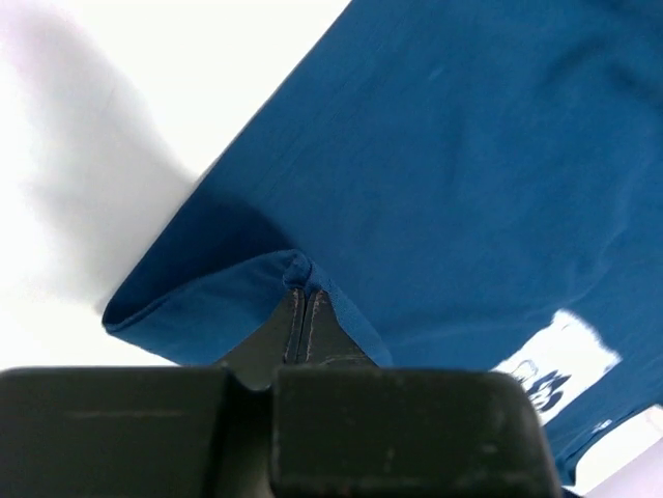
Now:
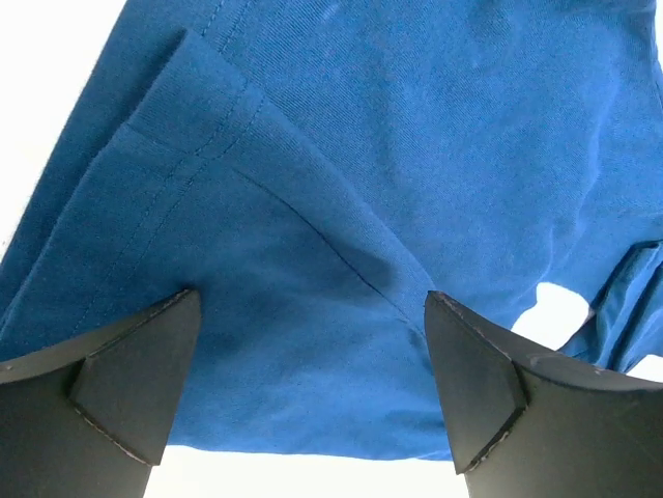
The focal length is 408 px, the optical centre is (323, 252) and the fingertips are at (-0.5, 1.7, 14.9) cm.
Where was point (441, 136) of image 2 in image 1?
[499, 172]
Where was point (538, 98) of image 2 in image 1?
[579, 155]
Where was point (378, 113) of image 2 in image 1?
[453, 148]
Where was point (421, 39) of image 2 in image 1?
[496, 101]
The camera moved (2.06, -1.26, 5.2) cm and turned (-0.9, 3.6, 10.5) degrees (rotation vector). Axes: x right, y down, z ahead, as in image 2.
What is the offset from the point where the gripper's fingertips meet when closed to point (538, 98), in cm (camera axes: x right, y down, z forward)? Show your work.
Match in image 1: (579, 155)
Lens distortion: small, but the point shifts too little to triangulate reliably
Estimated depth ≈ 18.0 cm
Right of the camera ≈ 9.6 cm
Down from the camera ≈ -6.9 cm
Offset = (right, down, depth) − fingertips = (9.6, -6.9, 18.0) − (-0.5, 1.7, 14.9) = (10.1, -8.6, 3.1) cm
Between the fingers? no
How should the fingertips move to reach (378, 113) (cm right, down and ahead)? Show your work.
Match in image 1: (453, 148)
Lens distortion: small
Corrected for the turn = (453, 148) rotated by (0.9, -3.6, -10.5) degrees = (405, 124)
Shift in x = 405 − 378 = 27 px
Pixels from centre = 405 − 323 = 82 px
Depth = (focal length × move right − pixels from centre × move ahead) ÷ shift = (408 × 2.06 − 82 × 5.2) ÷ 27 = (840.48 − 426.4) ÷ 27 = 414.08 ÷ 27 = 15.3 cm
Right of the camera = (x − centre x) × depth ÷ focal length = (378 − 323) × 15.3 ÷ 408 = 2.1 cm
Down from the camera = (y − centre y) × depth ÷ focal length = (113 − 252) × 15.3 ÷ 408 = -5.2 cm
Offset = (right, down, depth) − fingertips = (2.1, -5.2, 15.3) − (-0.5, 1.7, 14.9) = (2.6, -6.9, 0.4) cm
Between the fingers? no
